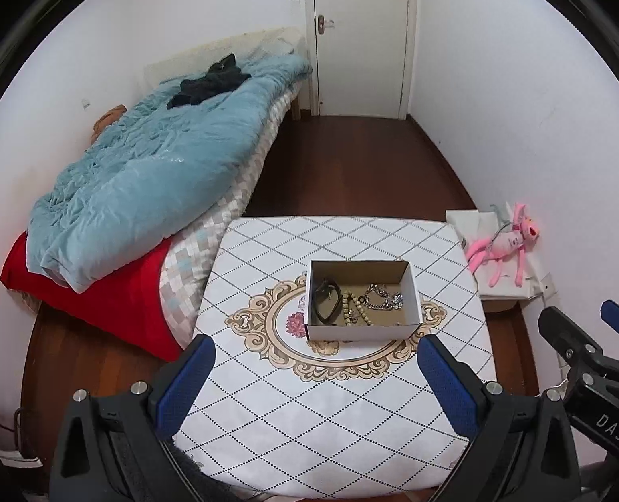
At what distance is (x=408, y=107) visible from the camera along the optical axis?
6.450ft

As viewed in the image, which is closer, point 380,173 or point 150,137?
point 150,137

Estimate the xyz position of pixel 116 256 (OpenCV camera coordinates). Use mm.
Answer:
(-399, 5, 394)

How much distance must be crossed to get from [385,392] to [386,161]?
1.543 m

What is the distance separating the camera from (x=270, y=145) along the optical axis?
36.73 inches

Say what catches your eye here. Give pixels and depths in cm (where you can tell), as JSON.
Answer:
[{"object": "dark bangle", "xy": [327, 303]}, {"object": "desk", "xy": [273, 445], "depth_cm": 28.4}, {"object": "cardboard box", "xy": [363, 331], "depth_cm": 35.0}, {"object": "silver chain", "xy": [383, 299]}, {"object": "blue quilt", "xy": [152, 173], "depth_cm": 47.3}, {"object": "dark garment", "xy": [210, 83], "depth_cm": 115.1}]

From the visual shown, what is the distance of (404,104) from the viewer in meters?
1.950

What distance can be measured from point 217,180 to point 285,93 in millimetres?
1069

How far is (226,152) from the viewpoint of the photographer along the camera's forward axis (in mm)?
600

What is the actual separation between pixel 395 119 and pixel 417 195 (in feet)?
4.197

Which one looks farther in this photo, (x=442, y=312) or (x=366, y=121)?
(x=366, y=121)

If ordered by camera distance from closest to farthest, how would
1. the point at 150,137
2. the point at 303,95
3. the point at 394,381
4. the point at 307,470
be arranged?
the point at 307,470, the point at 394,381, the point at 150,137, the point at 303,95

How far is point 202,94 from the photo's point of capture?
1.153m

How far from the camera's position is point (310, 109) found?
208.8cm

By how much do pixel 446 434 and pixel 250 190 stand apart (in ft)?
2.542

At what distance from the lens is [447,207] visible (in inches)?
49.76

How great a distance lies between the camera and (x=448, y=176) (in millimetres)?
1419

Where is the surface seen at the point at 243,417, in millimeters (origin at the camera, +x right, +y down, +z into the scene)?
(-106, 262, 313)
